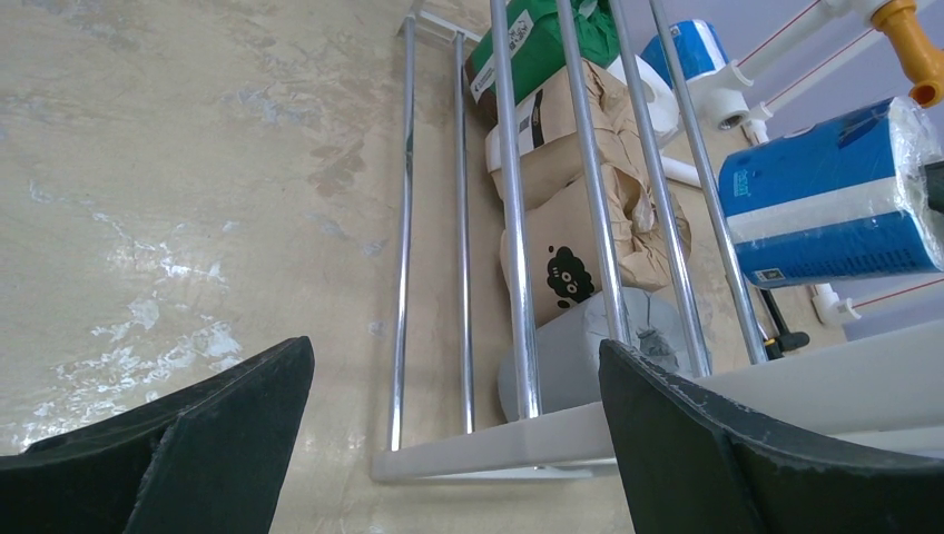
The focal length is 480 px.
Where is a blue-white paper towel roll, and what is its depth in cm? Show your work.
Location: (831, 216)
Endpoints: (826, 121), (841, 278)
Span in the image = √((841 - 826)² + (278 - 121)²) = 158 px
Real span ≈ 9.8 cm
Depth = focal length × real span / span in the image = 480 × 9.8 / 158 = 29.8 cm
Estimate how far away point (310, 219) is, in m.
0.387
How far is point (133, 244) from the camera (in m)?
0.317
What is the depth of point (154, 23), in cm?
38.5
